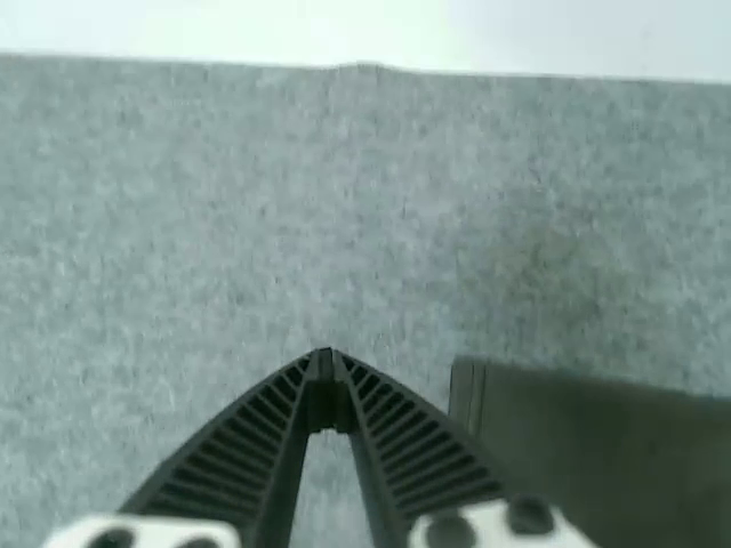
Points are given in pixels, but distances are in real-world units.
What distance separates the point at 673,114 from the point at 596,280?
0.135 meters

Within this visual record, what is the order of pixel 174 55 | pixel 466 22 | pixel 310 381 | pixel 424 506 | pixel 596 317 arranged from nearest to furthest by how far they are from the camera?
pixel 424 506, pixel 310 381, pixel 596 317, pixel 466 22, pixel 174 55

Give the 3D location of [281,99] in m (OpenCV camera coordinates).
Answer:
(-0.061, -0.131, 0.385)

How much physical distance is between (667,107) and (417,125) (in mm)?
172

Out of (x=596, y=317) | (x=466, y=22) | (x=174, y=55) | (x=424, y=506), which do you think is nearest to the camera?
(x=424, y=506)

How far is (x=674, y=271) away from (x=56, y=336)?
0.397m

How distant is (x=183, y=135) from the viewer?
0.383 metres

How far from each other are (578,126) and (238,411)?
0.333 m

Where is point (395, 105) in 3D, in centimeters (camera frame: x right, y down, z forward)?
(2.4, -12.3, 37.5)

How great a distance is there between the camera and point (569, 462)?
0.955ft

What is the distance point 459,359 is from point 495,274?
0.059 m

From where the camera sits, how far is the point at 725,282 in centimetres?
31.5

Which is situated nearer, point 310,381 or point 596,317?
point 310,381

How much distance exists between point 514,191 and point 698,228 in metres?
0.115

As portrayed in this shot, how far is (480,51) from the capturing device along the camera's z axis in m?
0.367

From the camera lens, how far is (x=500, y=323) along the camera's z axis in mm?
319

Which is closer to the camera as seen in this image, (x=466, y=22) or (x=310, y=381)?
(x=310, y=381)

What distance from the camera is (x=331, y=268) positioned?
1.110 ft

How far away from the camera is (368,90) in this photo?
381 mm

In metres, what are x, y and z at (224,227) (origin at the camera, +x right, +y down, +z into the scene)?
(-0.096, -0.032, 0.355)

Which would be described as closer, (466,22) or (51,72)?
(466,22)

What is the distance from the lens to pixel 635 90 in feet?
1.190

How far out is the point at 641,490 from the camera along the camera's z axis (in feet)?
0.930
